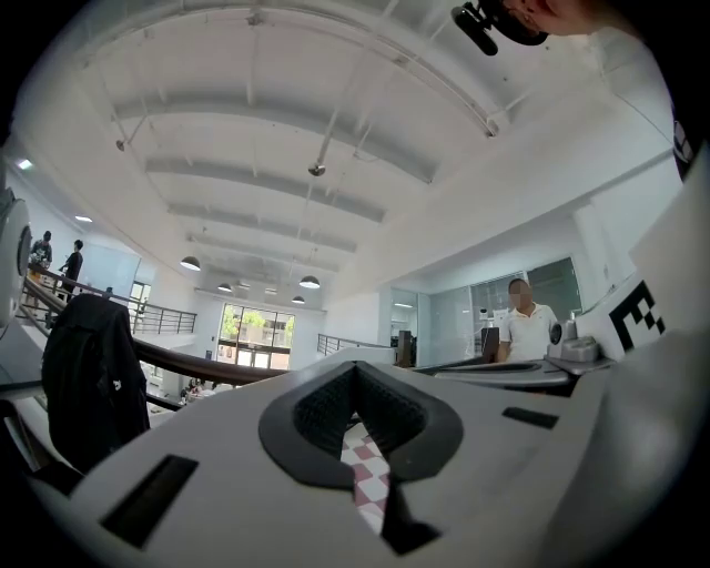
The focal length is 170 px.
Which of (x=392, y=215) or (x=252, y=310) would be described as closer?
(x=392, y=215)

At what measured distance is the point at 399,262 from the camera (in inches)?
116.09

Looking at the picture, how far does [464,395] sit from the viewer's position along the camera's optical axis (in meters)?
0.05

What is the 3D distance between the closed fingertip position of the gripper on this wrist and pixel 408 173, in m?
2.83

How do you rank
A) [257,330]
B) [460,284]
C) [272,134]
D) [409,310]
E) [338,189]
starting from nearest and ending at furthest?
[272,134]
[338,189]
[460,284]
[409,310]
[257,330]

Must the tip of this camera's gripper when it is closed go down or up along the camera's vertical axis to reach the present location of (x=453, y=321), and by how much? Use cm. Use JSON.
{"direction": "down", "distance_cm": 90.3}

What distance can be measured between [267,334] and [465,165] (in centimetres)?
722.4

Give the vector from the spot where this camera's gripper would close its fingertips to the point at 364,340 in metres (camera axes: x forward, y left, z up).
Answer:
(3.846, -0.245, -1.356)

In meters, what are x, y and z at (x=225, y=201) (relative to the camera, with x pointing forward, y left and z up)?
(3.214, 3.074, 1.948)

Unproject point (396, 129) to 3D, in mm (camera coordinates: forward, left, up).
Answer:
(1750, -571, 2060)

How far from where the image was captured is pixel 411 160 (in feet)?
7.20

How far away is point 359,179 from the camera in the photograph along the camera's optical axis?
8.967 feet

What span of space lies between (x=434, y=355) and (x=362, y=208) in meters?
4.08

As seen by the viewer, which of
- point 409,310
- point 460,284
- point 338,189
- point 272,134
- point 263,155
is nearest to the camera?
point 272,134

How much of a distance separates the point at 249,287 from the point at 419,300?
19.755 ft

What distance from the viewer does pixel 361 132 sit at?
185.0 centimetres

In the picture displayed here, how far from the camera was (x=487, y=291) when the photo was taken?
3.10m

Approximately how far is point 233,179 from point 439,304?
217.95 inches

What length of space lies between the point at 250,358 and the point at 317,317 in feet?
10.16

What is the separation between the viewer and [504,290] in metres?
2.78

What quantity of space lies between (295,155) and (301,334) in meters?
5.76

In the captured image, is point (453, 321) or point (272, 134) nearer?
point (272, 134)

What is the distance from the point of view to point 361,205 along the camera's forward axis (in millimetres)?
3438

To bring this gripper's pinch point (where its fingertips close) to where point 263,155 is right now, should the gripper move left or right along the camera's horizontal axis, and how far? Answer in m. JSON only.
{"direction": "left", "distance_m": 1.551}

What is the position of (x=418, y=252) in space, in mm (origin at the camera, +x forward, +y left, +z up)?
(2524, -1021, 474)

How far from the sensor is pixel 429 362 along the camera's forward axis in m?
4.03

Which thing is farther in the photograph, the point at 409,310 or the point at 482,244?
the point at 409,310
